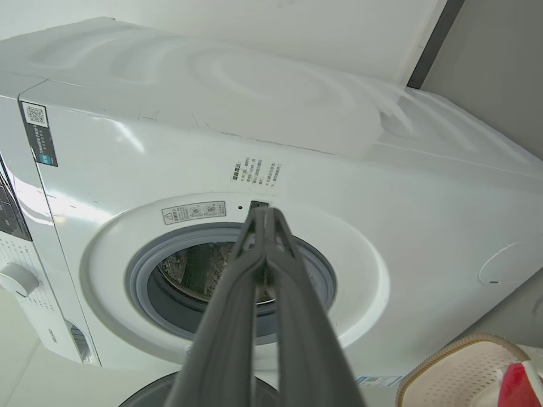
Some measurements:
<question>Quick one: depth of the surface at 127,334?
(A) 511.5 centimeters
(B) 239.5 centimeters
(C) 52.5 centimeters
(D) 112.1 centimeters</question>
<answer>(C) 52.5 centimeters</answer>
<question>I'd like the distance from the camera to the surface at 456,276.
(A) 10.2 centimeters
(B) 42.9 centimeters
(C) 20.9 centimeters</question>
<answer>(B) 42.9 centimeters</answer>
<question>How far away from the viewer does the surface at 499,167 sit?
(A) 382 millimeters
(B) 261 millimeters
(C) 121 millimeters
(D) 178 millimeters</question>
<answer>(A) 382 millimeters</answer>
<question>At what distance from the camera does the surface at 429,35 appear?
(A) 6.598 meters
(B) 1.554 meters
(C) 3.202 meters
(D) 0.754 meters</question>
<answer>(D) 0.754 meters</answer>
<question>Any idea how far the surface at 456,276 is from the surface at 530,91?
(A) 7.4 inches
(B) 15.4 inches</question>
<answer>(B) 15.4 inches</answer>
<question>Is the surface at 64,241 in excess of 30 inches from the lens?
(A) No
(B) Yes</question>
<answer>(A) No</answer>
